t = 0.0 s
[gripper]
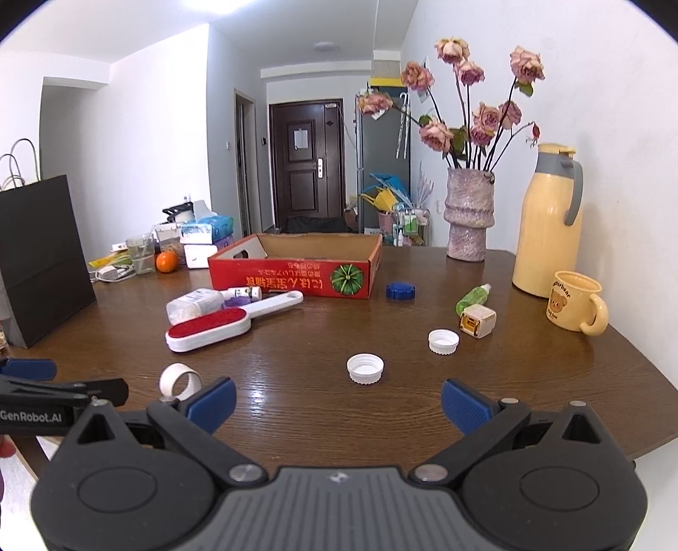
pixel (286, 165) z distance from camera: 4.59 m.
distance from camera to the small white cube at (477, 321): 0.41 m.
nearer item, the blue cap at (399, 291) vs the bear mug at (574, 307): The bear mug.
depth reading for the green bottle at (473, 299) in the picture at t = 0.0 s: 0.49 m.
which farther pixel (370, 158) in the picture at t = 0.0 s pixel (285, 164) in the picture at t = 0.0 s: Pixel (285, 164) in the picture at t = 0.0 s.
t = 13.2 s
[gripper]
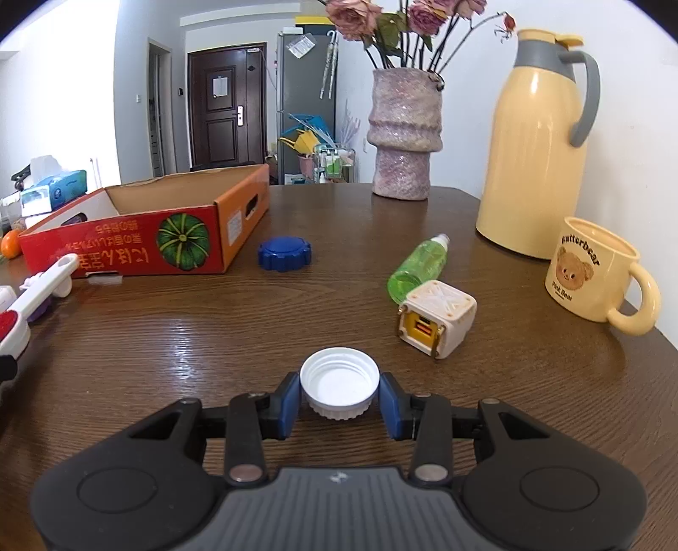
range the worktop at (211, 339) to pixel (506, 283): 0.28 m.
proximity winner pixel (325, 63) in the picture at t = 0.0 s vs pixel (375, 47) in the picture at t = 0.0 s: Pixel (375, 47) in the picture at t = 0.0 s.
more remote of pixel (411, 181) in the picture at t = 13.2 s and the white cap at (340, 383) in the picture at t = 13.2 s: Pixel (411, 181) in the picture at t = 13.2 s.
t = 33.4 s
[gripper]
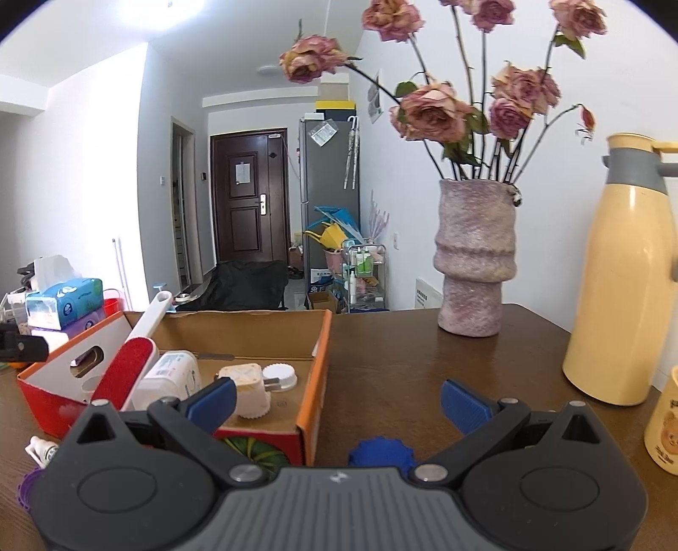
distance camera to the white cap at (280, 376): 0.34 m.
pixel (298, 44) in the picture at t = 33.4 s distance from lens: 0.25 m.
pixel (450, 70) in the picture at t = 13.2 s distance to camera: 0.71 m.
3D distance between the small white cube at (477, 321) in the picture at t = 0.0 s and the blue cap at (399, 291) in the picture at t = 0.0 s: 0.17 m.
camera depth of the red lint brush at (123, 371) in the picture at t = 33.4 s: 0.28 m.
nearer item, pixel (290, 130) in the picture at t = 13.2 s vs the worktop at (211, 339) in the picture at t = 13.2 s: The worktop at (211, 339) in the picture at t = 13.2 s.
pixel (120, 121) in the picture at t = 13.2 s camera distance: 1.89 m.
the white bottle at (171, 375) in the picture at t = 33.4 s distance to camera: 0.24 m.
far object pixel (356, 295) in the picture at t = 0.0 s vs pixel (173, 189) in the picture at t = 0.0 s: Pixel (173, 189) in the picture at t = 0.0 s.
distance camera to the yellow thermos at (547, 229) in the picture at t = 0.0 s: 0.50 m.
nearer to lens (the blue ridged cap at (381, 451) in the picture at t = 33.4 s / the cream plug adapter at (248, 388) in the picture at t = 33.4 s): The blue ridged cap.
